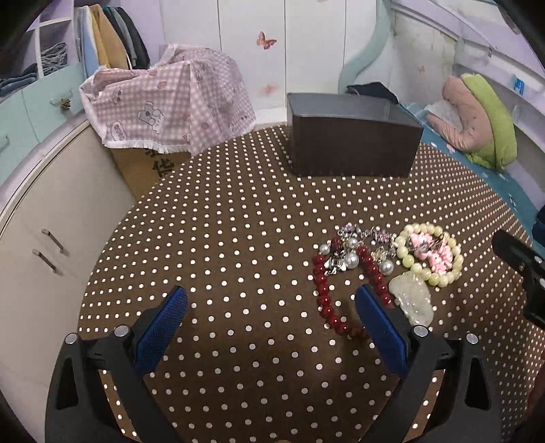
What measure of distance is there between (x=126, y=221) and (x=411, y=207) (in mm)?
303

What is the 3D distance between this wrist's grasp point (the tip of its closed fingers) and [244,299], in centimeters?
2.4

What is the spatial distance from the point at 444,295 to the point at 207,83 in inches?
34.00

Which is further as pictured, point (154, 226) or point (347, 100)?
point (347, 100)

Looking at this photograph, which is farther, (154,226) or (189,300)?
(154,226)

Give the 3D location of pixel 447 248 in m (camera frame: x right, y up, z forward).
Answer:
(0.157, -0.018, 0.141)

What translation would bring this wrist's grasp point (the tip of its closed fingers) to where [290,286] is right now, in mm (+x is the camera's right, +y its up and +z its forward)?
(11, -4, 9)

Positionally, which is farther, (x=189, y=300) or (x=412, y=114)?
(x=412, y=114)

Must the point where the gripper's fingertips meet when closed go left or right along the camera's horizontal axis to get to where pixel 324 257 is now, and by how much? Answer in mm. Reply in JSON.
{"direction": "right", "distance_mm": 37}

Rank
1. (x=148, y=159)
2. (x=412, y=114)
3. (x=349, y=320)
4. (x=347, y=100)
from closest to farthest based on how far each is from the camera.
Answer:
(x=349, y=320)
(x=347, y=100)
(x=148, y=159)
(x=412, y=114)

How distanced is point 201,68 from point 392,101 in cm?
116.1

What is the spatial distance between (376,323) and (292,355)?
56mm

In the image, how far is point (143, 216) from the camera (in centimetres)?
19.4

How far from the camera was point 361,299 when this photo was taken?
100 mm

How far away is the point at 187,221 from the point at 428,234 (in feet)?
0.73

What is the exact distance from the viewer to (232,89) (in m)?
0.85

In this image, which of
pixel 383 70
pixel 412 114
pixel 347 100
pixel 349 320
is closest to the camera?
pixel 349 320

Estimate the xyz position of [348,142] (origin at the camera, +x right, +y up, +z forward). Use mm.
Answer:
(73, 83, 184)

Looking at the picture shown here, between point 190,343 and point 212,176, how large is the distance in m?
0.18

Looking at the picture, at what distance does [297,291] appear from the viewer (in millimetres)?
137

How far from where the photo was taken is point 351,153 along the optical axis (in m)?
0.19

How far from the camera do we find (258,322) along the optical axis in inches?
4.90

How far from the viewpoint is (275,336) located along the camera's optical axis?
117 millimetres

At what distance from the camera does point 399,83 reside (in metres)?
1.15

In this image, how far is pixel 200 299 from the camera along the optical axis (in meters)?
0.14

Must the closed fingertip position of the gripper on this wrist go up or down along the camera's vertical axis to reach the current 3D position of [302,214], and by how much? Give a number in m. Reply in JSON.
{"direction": "up", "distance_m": 0.047}

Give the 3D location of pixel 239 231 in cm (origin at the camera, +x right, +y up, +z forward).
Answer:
(-2.8, -0.3, 17.4)
